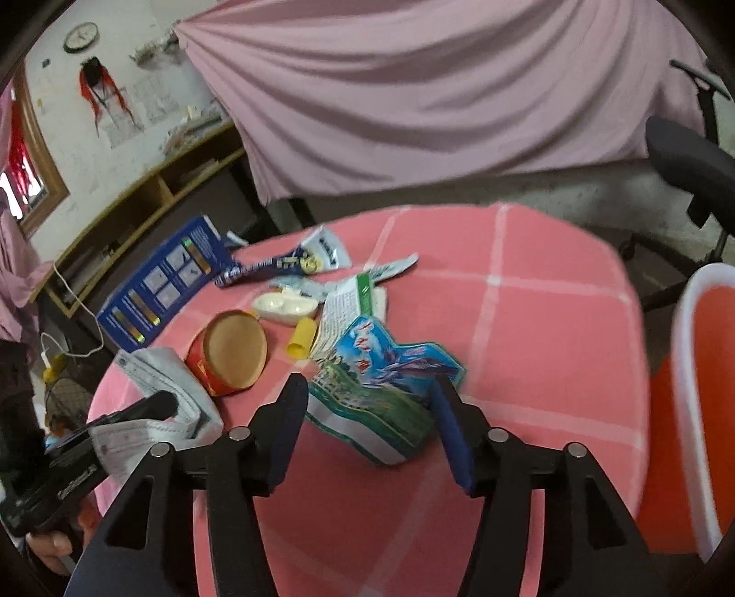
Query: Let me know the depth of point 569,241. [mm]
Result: 179 millimetres.
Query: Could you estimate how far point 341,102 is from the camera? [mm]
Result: 770 millimetres.
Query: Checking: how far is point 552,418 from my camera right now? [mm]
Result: 100 millimetres.
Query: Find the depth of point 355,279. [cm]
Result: 19.5 centimetres.
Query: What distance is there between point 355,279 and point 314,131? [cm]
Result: 94.7 centimetres.
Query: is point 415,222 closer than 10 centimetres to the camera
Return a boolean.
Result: False
